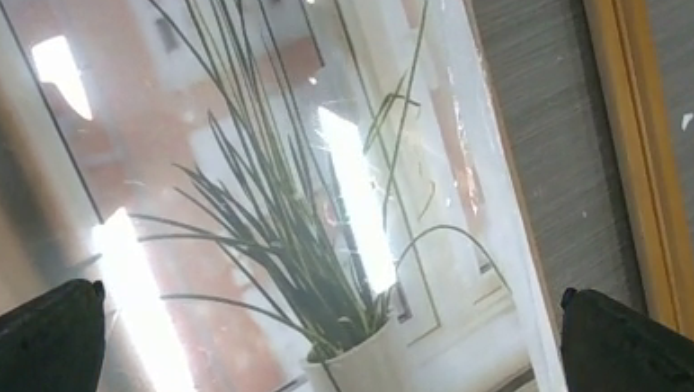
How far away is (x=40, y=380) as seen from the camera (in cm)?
11.6

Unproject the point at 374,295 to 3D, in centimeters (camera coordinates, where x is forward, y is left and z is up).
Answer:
(32.7, -1.2, -4.2)

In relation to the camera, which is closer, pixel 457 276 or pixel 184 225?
pixel 184 225

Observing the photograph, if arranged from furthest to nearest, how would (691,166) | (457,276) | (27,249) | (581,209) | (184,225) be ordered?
(691,166) > (581,209) > (457,276) > (184,225) > (27,249)

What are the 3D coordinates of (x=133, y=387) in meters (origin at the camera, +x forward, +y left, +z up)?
(0.282, 0.078, -0.070)

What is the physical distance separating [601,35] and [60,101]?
0.806ft

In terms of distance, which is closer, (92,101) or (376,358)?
(92,101)

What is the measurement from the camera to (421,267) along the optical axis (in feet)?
1.103

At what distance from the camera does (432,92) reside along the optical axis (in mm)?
325

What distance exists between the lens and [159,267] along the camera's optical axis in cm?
28.0

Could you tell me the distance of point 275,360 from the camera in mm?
309

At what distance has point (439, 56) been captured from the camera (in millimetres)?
324

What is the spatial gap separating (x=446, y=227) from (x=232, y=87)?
11.5 centimetres

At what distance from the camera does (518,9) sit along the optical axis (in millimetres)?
345

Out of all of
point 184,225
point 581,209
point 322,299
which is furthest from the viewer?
point 581,209

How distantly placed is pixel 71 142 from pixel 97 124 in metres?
0.011

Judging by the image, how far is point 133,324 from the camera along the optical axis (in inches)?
10.98

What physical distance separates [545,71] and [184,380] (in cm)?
21.0

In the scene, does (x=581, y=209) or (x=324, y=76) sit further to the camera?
(x=581, y=209)

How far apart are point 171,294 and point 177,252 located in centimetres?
1.5

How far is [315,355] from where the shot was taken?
0.318 m

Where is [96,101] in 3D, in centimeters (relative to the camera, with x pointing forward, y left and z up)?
(26.1, 8.4, 3.2)

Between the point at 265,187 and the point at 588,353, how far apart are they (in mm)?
183
